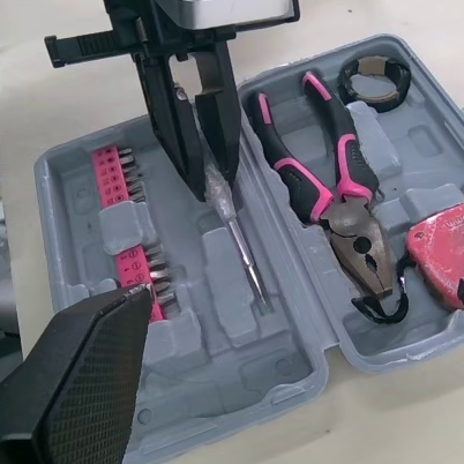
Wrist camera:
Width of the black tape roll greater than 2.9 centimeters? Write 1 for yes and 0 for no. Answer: 1
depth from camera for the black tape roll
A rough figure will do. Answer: 29 centimeters
